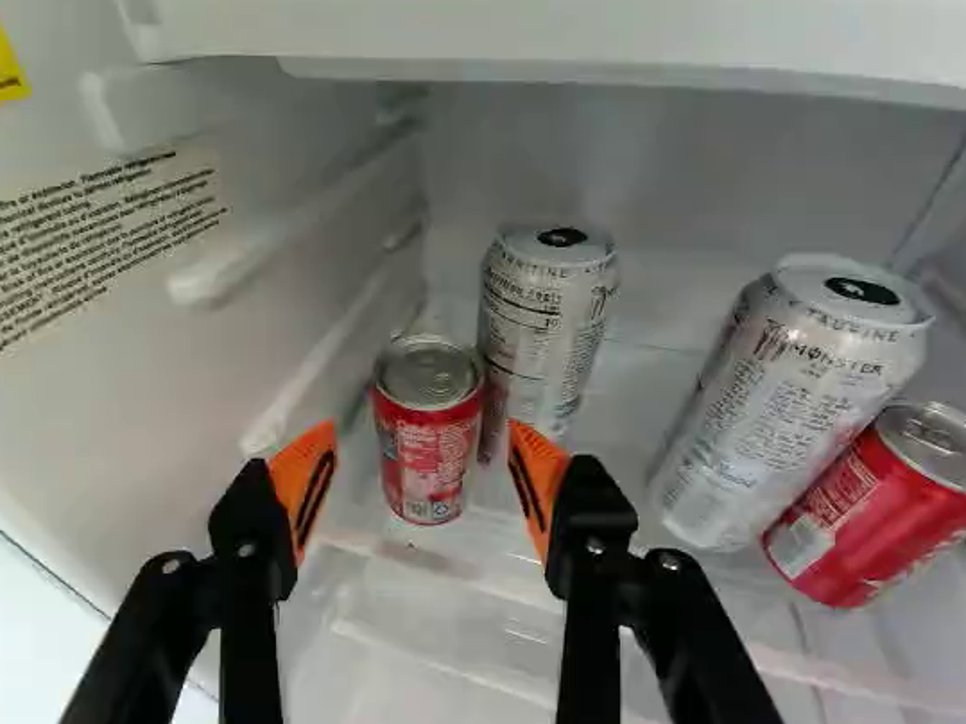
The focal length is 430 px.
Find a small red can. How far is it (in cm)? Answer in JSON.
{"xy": [427, 427], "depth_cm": 20.2}
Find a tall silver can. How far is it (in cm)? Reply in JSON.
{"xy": [542, 330], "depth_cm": 20.1}
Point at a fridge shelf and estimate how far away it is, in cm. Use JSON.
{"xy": [586, 31], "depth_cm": 8.8}
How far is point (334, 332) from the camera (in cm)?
27.1
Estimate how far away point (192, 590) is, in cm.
11.4
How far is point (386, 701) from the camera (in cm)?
49.0
